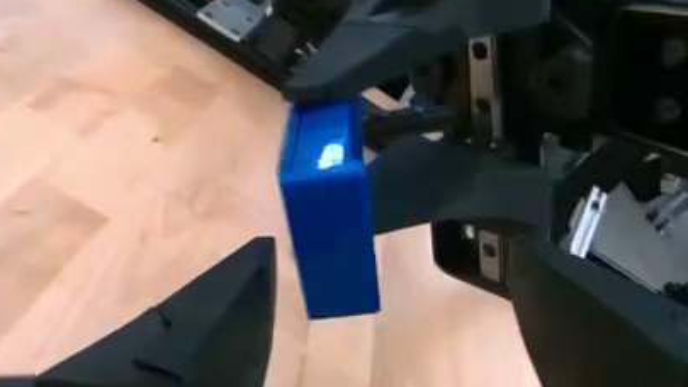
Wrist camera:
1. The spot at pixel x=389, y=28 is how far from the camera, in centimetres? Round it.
Depth: 14 cm.
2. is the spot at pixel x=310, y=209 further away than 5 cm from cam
Yep
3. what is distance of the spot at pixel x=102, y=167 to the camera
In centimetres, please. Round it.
Around 35 cm.
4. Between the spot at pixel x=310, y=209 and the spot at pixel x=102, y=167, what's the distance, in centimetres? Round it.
Looks like 28 cm.
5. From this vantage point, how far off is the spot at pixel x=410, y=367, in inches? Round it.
It's 15 in away.
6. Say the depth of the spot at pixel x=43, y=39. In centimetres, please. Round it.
40 cm, roughly.
